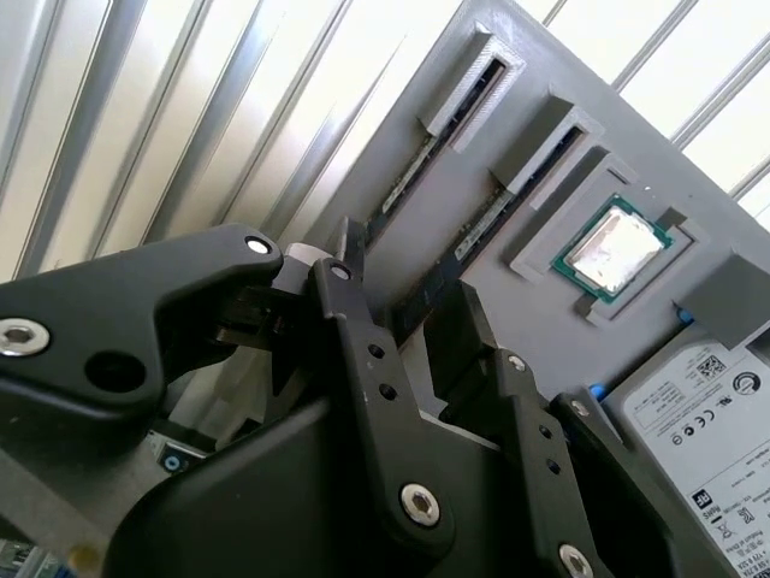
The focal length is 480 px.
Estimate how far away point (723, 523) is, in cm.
17.5
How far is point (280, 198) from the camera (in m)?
0.196
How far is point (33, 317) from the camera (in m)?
0.061
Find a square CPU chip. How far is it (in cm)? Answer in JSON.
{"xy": [619, 241], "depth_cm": 19.3}
